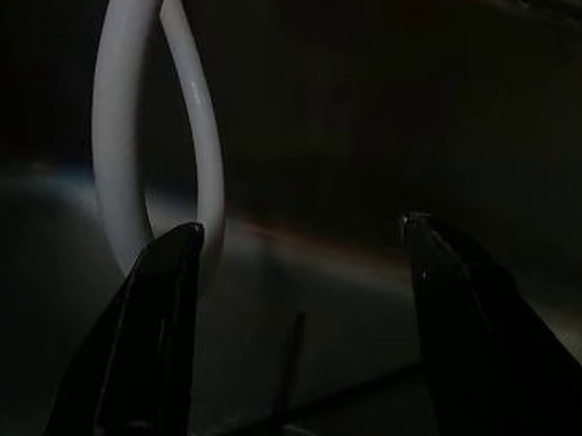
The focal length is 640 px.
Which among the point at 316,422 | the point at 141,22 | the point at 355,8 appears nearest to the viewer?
the point at 141,22

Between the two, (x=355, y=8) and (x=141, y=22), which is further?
(x=355, y=8)

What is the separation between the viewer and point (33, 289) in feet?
1.046

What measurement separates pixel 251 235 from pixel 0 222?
132 mm

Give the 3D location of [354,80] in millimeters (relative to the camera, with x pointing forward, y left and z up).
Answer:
(277, -28, 61)

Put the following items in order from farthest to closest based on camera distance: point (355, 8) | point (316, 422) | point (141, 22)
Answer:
point (316, 422) → point (355, 8) → point (141, 22)

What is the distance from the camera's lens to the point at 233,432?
1.075ft

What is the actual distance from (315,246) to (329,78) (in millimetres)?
112

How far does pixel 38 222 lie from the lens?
1.071 ft

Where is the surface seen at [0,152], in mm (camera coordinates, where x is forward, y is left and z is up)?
(322, 152, 34)

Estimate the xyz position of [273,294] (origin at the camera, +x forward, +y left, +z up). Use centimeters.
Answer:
(35.2, 1.0, -4.1)

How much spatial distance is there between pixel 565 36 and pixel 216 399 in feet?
0.772

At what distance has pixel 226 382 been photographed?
335 millimetres

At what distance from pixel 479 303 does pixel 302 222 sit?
0.866 feet

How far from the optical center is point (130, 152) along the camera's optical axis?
0.126 m

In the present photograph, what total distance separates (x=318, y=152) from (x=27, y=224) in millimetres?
155

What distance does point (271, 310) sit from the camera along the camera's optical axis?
35.0cm

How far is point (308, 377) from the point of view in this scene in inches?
13.57

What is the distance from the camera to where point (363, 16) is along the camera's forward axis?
10.05 inches

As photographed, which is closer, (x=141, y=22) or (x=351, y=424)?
(x=141, y=22)

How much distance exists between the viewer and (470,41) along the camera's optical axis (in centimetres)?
26.1

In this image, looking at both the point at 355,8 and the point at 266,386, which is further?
the point at 266,386
